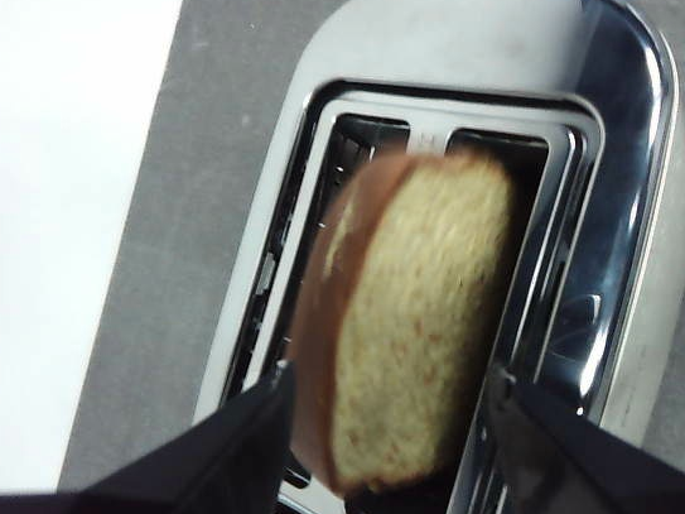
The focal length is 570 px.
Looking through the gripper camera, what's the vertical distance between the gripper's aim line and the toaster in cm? 6.3 cm up
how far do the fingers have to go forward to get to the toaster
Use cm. approximately 9.5 cm
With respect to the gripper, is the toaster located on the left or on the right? right
